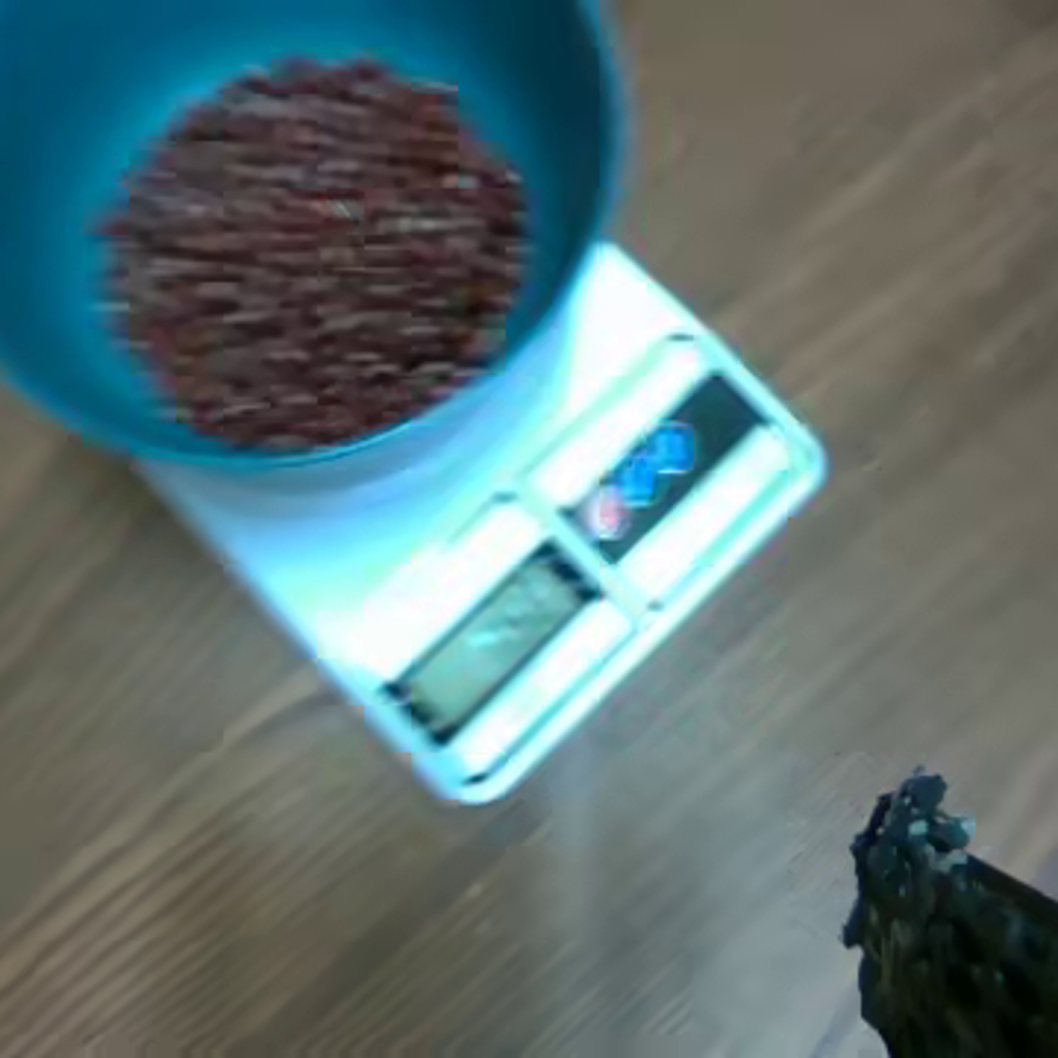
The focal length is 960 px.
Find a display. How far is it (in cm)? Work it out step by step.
Pixel: (506, 630)
Edge pixels: (415, 716), (570, 567)
Span in pixels = sqrt((570 - 415)^2 + (716 - 567)^2) = 215 px
True span: about 6.2 cm
Distance = focal length * true span / span in pixels = 960 * 6.2 / 215 = 27.7 cm
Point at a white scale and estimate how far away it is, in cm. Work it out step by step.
Pixel: (480, 571)
Edge pixels: (305, 648), (681, 305)
Span in pixels = sqrt((681 - 305)^2 + (648 - 305)^2) = 509 px
True span: about 15.4 cm
Distance = focal length * true span / span in pixels = 960 * 15.4 / 509 = 29.0 cm
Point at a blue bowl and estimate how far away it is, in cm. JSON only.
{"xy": [69, 77], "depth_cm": 26.4}
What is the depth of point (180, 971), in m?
0.280
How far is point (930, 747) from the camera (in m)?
0.282
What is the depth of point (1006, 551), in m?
0.293
